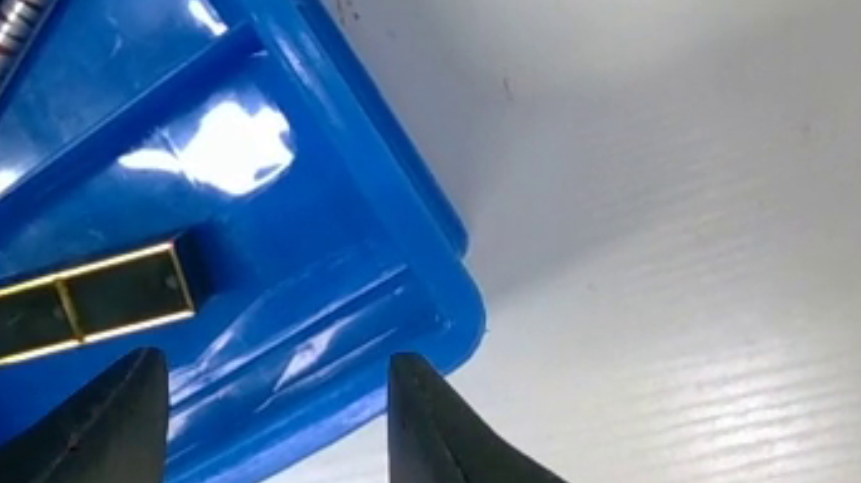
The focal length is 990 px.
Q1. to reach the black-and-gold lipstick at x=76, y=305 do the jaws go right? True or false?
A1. false

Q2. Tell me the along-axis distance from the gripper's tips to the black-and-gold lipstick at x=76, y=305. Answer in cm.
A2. Roughly 9.5 cm.

